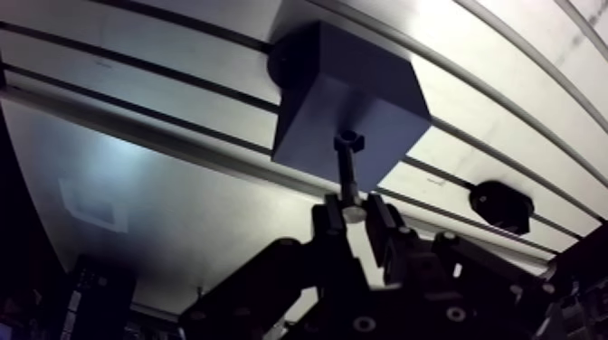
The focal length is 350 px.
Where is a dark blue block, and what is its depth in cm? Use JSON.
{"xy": [349, 85], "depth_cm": 17.7}
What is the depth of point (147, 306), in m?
0.679
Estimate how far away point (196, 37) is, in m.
0.233
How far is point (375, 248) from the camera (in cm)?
15.3
